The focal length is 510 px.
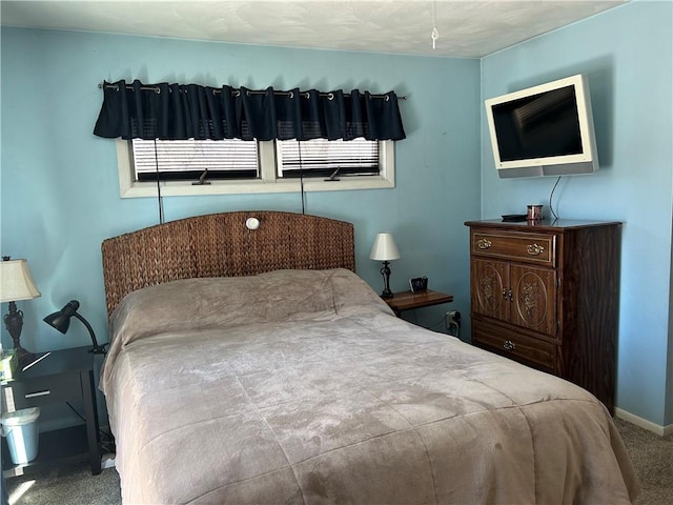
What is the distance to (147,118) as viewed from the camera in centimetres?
304

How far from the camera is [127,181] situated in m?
3.06

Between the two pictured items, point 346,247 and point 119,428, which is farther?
point 346,247

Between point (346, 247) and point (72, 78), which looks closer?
point (72, 78)

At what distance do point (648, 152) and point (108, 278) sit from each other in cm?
315

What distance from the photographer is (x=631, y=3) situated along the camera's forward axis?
9.25ft

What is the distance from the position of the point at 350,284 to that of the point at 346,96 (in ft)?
4.43

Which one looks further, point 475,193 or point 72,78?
point 475,193

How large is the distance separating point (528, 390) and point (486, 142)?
8.88 feet

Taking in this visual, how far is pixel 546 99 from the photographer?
10.1ft

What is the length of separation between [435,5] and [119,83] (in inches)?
72.3

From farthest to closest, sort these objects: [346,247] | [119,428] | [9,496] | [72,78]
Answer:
[346,247] > [72,78] > [9,496] > [119,428]

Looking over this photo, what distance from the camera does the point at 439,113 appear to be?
3.88 m

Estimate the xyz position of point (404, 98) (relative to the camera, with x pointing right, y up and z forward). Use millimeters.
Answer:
(500, 1135, 3729)

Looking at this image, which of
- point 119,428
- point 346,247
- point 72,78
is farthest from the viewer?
point 346,247

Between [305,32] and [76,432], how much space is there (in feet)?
8.77

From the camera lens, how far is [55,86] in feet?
9.36

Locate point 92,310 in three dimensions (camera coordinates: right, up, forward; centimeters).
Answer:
(-145, -35, 301)

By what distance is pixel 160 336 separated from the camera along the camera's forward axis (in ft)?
8.50

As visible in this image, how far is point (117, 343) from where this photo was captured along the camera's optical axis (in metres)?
2.55

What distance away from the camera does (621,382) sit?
10.0ft

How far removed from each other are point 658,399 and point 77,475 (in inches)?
125

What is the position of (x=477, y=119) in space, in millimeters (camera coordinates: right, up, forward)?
(1131, 1063, 4047)
